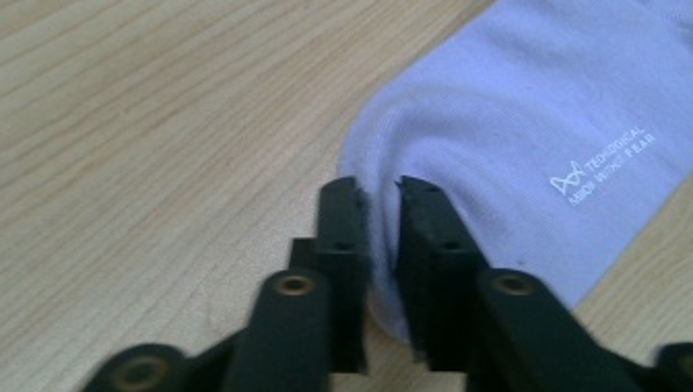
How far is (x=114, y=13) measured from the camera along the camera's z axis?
142 millimetres

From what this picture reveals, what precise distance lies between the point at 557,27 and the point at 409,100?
69mm

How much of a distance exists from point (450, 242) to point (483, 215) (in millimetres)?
38

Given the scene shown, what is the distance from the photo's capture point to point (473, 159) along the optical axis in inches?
4.72

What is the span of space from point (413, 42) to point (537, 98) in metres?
0.045

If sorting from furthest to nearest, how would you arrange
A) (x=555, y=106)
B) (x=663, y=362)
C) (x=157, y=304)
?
(x=555, y=106)
(x=157, y=304)
(x=663, y=362)

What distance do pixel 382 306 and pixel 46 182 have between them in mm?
98

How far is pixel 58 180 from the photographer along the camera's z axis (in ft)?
0.396

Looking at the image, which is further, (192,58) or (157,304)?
(192,58)

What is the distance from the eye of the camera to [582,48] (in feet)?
0.485

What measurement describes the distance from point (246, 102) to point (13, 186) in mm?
68

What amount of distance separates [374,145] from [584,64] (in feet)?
0.277

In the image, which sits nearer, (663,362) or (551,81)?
(663,362)

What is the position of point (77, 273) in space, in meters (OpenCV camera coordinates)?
(-0.070, 0.020, 0.113)

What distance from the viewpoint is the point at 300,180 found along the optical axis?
0.131 metres

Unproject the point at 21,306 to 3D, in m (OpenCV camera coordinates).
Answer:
(-0.081, 0.028, 0.109)

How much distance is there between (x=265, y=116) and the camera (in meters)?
0.136

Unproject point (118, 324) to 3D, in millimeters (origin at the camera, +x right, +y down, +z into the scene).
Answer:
(-57, 32, 111)

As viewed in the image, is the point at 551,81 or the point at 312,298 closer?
the point at 312,298

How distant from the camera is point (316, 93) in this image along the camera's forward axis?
0.463 ft

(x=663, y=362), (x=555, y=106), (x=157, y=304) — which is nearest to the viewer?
(x=663, y=362)

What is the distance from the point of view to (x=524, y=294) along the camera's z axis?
68 millimetres

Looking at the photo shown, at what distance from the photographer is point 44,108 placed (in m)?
0.127
